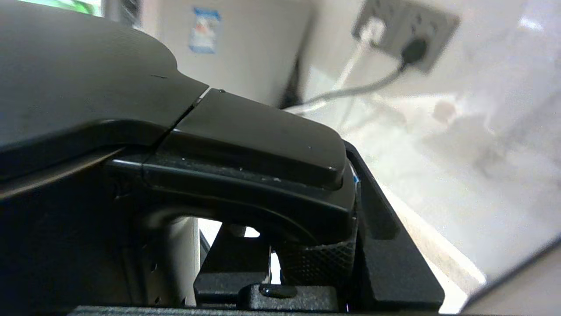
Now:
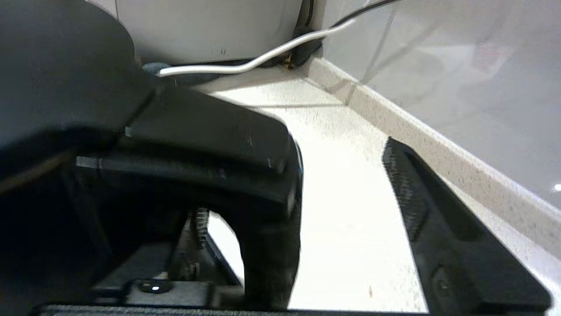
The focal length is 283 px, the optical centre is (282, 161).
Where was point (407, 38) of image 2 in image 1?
[362, 118]
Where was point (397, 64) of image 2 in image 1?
[355, 135]
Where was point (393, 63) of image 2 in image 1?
[352, 134]
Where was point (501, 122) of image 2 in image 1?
[421, 186]
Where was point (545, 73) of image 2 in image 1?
[444, 158]
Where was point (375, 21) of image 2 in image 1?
[340, 101]
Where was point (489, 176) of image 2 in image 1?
[414, 224]
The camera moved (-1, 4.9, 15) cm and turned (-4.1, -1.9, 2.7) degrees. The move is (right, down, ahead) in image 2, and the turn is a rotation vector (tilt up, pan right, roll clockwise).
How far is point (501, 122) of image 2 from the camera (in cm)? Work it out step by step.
Same point in image 1: (421, 186)
Lens distortion: small
Corrected for the turn = (421, 186) rotated by (4.1, 1.9, -2.7) degrees = (433, 159)
Parallax in x = 433 - 501 = -68 px
Pixels from centre = 433 - 282 = 151 px
Depth = (focal length × move right - pixels from centre × move ahead) / parallax = (283 × (-1) - 151 × 15) / (-68) = (-283 - 2265) / (-68) = -2548 / (-68) = 37.5 cm
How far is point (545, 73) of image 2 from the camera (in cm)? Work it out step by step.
Same point in image 1: (444, 158)
Lens distortion: small
Corrected for the turn = (444, 158) rotated by (4.1, 1.9, -2.7) degrees = (457, 129)
Parallax in x = 457 - 545 = -88 px
Pixels from centre = 457 - 282 = 175 px
Depth = (focal length × move right - pixels from centre × move ahead) / parallax = (283 × (-1) - 175 × 15) / (-88) = (-283 - 2625) / (-88) = -2908 / (-88) = 33.0 cm
